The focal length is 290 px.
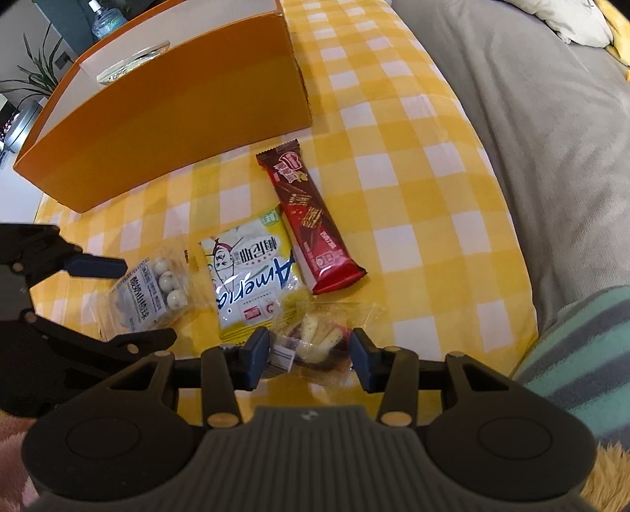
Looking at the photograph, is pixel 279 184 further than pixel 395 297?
Yes

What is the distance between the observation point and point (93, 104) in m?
0.153

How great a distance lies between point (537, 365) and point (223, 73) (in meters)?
0.278

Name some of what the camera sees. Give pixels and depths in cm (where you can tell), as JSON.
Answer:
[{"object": "yellow checked tablecloth", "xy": [413, 204], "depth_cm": 19.5}, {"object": "striped sleeve", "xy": [582, 342]}, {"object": "red-brown bar", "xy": [310, 224], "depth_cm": 18.9}, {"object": "orange box", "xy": [177, 114], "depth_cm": 19.1}, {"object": "grey sofa", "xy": [531, 117], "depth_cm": 27.5}, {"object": "water bottle", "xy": [106, 20]}]

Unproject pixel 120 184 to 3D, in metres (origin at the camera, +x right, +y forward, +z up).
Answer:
(-0.193, 0.246, 0.082)

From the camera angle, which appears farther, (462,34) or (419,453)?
(462,34)

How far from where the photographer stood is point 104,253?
0.239 meters

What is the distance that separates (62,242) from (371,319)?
0.216 m

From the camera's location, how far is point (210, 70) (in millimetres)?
163

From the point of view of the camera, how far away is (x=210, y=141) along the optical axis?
0.229 meters

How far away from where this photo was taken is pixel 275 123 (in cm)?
22.5

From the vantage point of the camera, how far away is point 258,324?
0.596 feet

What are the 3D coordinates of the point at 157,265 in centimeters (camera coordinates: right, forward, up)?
(-11.8, 20.5, 0.0)

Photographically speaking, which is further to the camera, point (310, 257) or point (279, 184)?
point (279, 184)

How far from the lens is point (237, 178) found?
0.232 m

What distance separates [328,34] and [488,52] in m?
0.268

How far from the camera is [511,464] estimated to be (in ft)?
0.120

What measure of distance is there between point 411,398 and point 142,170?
28.2 cm
